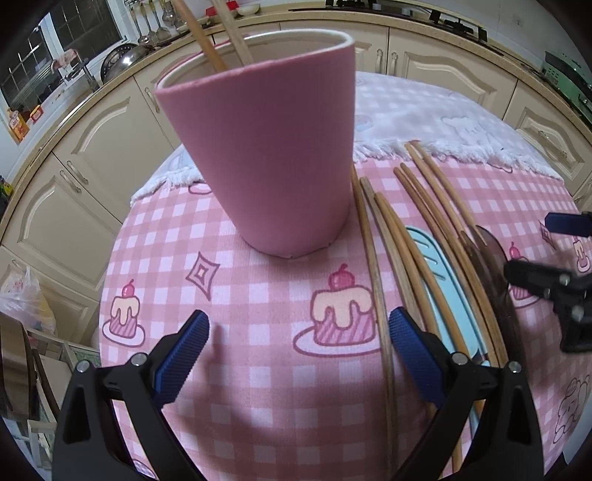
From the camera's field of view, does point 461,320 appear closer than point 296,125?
No

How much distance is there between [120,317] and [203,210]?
0.110m

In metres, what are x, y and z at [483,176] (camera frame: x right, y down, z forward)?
(0.173, -0.067, 0.153)

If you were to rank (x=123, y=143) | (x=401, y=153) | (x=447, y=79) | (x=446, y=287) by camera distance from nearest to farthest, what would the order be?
1. (x=446, y=287)
2. (x=401, y=153)
3. (x=447, y=79)
4. (x=123, y=143)

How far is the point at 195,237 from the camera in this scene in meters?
0.154

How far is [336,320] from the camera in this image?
0.119m

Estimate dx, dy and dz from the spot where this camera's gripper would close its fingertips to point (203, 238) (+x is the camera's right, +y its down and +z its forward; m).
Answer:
(-0.067, -0.041, 0.022)

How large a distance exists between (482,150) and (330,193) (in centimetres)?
19.7

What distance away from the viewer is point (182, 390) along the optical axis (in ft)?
0.347

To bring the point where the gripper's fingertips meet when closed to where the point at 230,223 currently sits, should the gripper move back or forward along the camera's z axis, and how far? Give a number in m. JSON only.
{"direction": "forward", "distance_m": 0.026}

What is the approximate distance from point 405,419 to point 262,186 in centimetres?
13.8

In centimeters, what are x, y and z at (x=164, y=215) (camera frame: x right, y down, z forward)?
(-11.4, -2.8, 16.9)

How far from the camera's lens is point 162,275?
143 mm

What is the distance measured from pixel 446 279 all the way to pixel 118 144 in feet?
3.507

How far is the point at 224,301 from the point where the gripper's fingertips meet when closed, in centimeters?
4.5

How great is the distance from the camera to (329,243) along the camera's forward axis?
0.139 meters

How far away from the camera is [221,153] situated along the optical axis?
71 millimetres

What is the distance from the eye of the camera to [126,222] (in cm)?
17.4

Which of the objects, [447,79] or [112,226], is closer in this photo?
[447,79]

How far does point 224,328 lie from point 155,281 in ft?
0.222

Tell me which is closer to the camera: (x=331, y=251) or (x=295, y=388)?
(x=295, y=388)

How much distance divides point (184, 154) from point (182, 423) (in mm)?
238

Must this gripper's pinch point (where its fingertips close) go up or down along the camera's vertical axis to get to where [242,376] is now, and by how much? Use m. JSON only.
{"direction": "down", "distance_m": 0.036}

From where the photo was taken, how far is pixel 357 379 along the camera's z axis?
0.337 feet

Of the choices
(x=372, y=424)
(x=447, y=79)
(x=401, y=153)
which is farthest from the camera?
(x=447, y=79)

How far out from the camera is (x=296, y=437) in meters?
0.090

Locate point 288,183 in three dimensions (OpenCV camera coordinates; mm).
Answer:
(-4, -25, 86)
